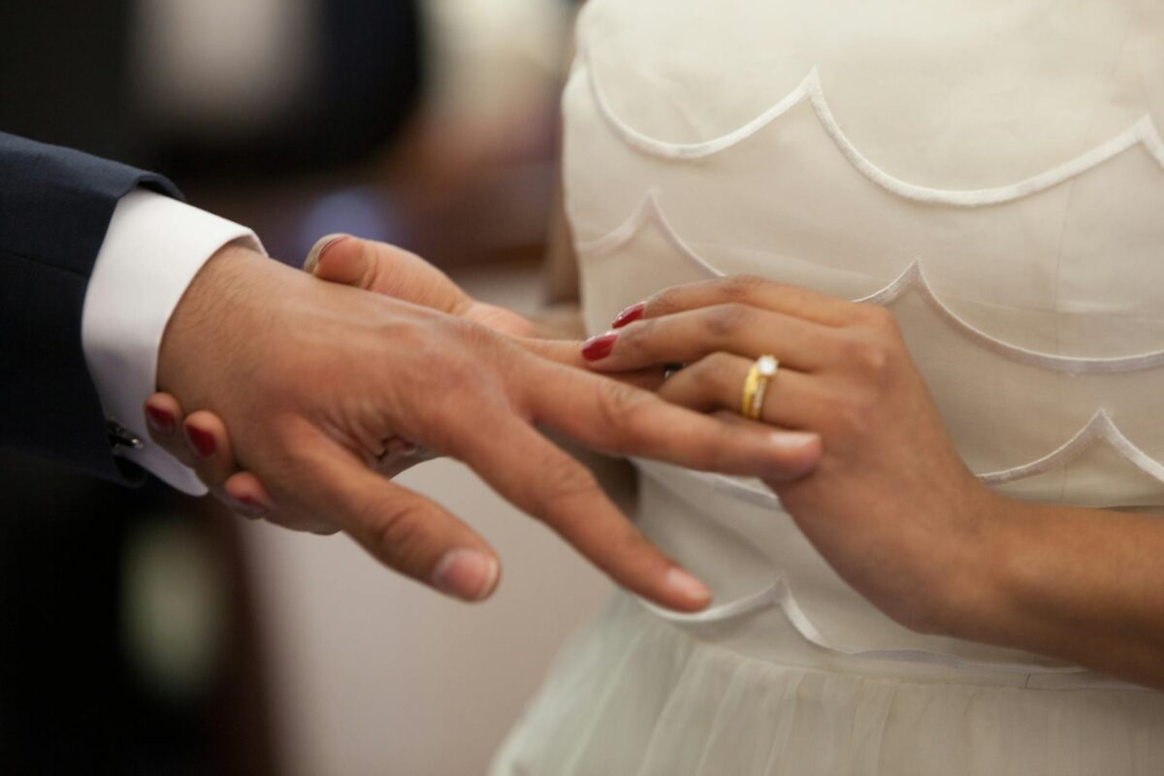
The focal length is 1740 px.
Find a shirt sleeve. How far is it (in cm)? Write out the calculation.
Pixel: (145, 312)
Opposite edges: (126, 456), (161, 196)
Size in the image = √((161 − 126)² + (456 − 196)²) = 262 px
True size ≈ 8.2 cm
Depth = focal length × true size / size in the image = 1740 × 8.2 / 262 = 54.5 cm
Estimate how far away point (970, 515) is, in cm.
48.5
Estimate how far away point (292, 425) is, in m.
0.51
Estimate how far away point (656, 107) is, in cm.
56.8
